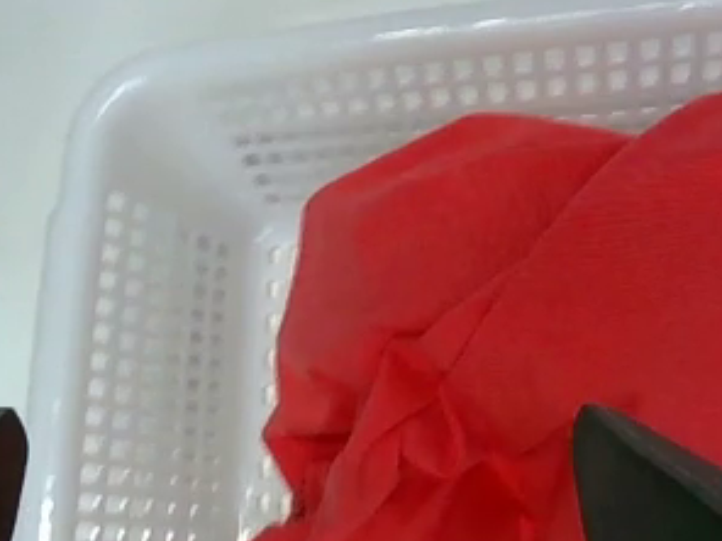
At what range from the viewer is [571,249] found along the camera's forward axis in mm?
257

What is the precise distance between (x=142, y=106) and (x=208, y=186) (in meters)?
0.050

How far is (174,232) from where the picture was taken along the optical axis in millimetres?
383

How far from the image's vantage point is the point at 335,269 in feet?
0.953

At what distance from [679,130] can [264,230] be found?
0.199m

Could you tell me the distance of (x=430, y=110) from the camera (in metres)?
0.356

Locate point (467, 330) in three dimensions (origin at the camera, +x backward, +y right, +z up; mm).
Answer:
(-260, 28, -16)

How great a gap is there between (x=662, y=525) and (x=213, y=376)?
0.982ft

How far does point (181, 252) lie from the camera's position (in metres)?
0.387

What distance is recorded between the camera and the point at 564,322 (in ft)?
0.836

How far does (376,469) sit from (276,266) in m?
0.174

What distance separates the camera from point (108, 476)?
33.9cm

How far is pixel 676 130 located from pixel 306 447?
16.0 centimetres

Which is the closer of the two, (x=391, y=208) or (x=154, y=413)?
(x=391, y=208)

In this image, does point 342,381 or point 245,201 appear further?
point 245,201

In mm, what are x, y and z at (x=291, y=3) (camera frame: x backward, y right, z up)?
(-477, -35, 132)

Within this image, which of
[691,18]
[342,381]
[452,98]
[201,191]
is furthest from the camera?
[201,191]

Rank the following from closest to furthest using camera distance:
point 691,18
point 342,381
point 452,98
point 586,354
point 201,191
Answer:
point 586,354 → point 342,381 → point 691,18 → point 452,98 → point 201,191

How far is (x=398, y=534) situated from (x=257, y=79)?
0.173m

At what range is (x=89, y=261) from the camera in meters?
0.338

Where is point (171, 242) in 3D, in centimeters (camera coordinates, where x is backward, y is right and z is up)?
(-38.1, -7.6, 1.1)

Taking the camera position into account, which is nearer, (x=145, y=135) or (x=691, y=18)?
(x=691, y=18)

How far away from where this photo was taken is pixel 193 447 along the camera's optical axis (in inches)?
15.01
